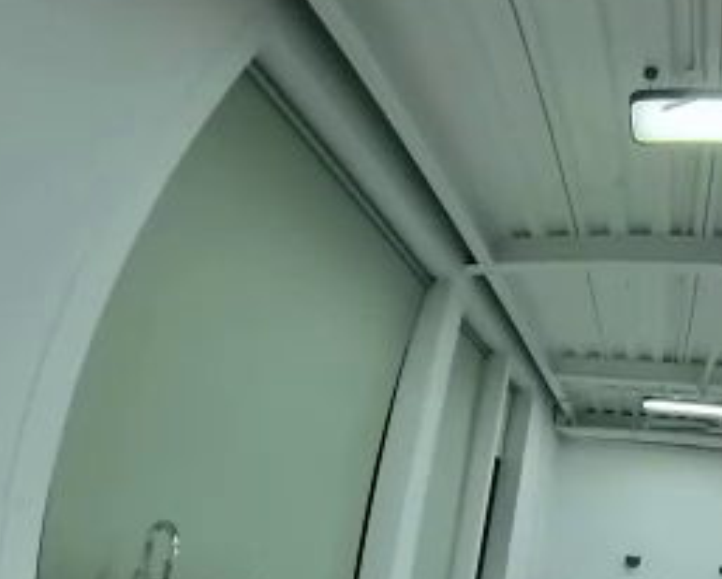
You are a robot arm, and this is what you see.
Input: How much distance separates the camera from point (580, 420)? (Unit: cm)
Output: In this image, the depth of point (580, 420) is roughly 409.8 cm.
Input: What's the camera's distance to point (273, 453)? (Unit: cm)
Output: The camera is separated from point (273, 453) by 159.0 cm.
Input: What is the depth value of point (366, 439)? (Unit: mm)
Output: The depth of point (366, 439) is 2033 mm.
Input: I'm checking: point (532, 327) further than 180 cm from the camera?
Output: yes
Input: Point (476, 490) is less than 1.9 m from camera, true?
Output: no
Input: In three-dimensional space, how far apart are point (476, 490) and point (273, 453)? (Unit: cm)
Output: Point (273, 453) lies at a distance from point (476, 490) of about 175.1 cm.
